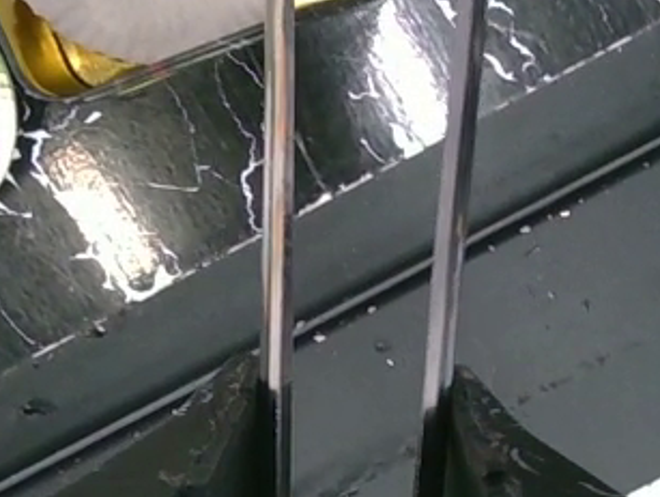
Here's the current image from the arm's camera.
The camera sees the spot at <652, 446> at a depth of 320 millimetres.
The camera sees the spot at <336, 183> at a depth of 299 millimetres.
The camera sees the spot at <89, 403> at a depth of 328 millimetres.
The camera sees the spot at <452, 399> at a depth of 128 millimetres.
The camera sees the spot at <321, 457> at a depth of 320 millimetres.
